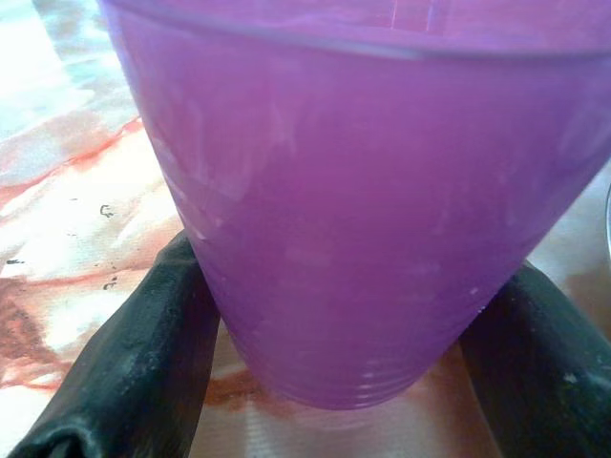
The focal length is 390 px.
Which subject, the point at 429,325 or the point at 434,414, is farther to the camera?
the point at 434,414

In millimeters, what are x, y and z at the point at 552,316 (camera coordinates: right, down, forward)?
(39, 15, 62)

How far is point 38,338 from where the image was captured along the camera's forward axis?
0.340 ft

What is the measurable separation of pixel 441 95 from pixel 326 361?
46 mm

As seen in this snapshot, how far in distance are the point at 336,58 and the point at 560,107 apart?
33mm

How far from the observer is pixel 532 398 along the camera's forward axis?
2.40 inches

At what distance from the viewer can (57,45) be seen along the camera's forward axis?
0.259 m

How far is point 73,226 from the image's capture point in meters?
0.135

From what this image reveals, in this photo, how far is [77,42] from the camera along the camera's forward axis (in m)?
0.262

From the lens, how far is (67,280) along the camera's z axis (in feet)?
0.388

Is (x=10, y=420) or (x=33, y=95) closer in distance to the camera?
(x=10, y=420)

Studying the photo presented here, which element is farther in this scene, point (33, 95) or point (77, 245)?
point (33, 95)

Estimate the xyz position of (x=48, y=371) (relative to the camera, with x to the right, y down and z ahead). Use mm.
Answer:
(-66, 38, 97)

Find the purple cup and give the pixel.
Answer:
(372, 210)

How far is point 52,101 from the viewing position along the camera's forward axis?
0.203 meters

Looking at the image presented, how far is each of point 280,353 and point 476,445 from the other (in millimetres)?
48

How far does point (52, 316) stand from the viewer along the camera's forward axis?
0.356ft

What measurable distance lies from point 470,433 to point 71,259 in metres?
0.124
